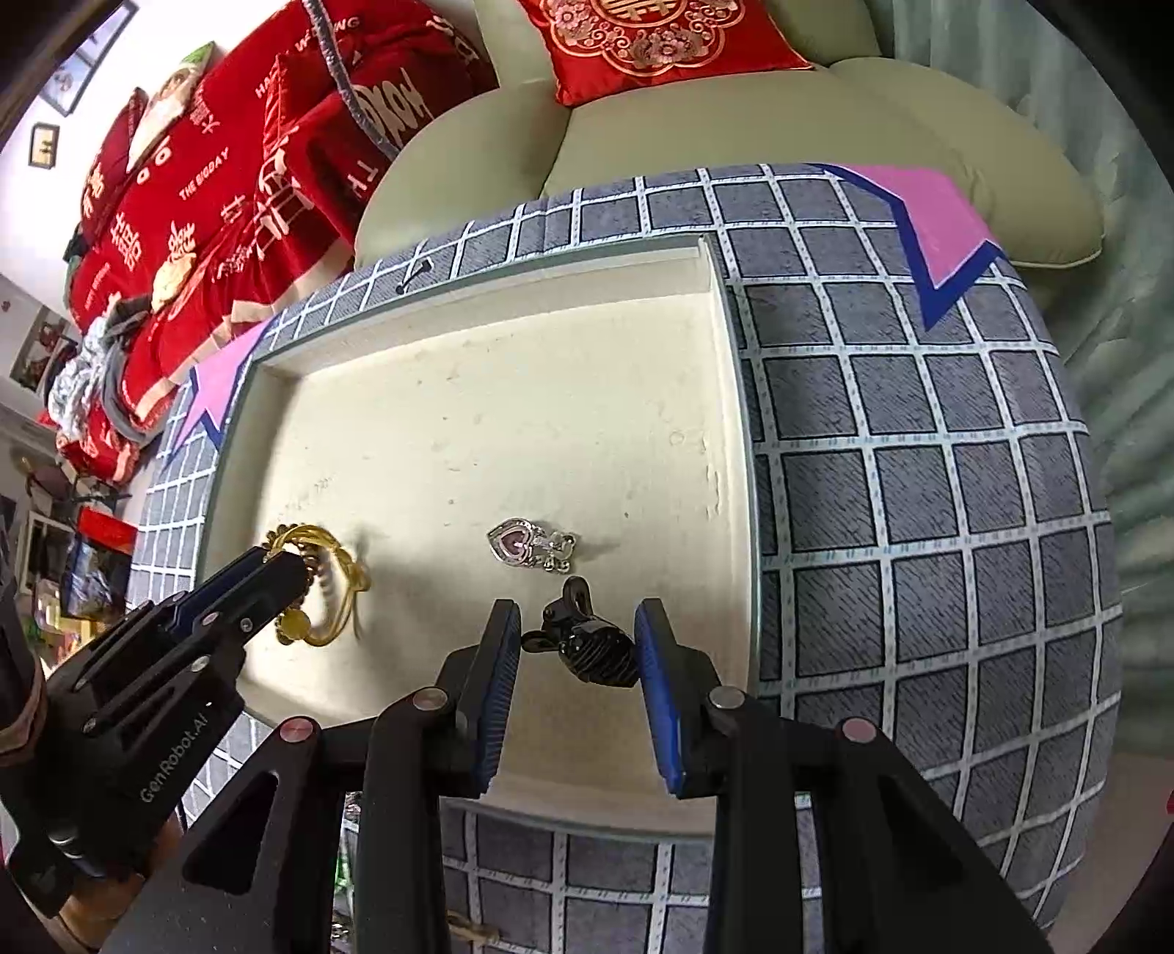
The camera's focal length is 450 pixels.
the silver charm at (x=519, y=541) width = 0.016 metres
